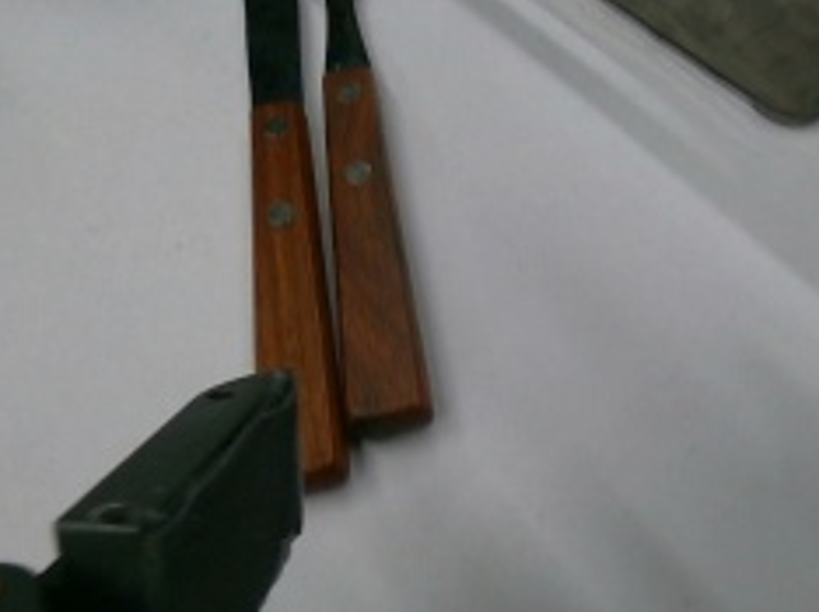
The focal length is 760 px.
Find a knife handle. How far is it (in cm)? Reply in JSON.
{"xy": [288, 267], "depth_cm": 15.7}
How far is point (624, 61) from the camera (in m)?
0.199
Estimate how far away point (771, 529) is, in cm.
13.6
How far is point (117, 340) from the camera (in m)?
0.161
